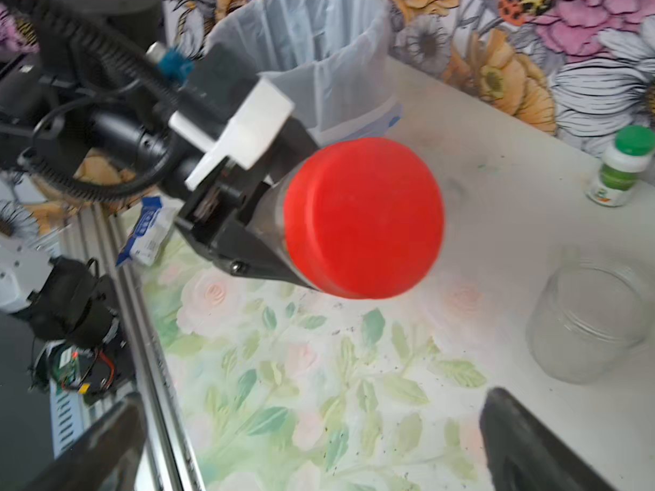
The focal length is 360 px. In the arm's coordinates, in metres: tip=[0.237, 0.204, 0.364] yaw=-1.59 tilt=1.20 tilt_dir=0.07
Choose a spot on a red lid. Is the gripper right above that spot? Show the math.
Red lid: pixel (364, 215)
Where the gripper would land: below the image
Error right in the image: about 0.017 m
Error up in the image: about 0.064 m
Image right, in the arm's axes = (cos(yaw), sin(yaw)) = (cos(-1.59), sin(-1.59)) = (-0.019, -1.000)
Image up, in the arm's axes = (-sin(yaw), cos(yaw)) = (1.000, -0.019)
Move = error right * image right + error up * image up = 0.017 * (-0.019, -1.000) + 0.064 * (1.000, -0.019) = (0.064, -0.018) m
Target = tip + move = (0.237, 0.204) + (0.064, -0.018) = (0.301, 0.186) m
Length of the move = sqrt(0.064^2 + (-0.018)^2) = 0.066 m
Lined up (within 0.02 m)? 0.066 >= 0.02, so no
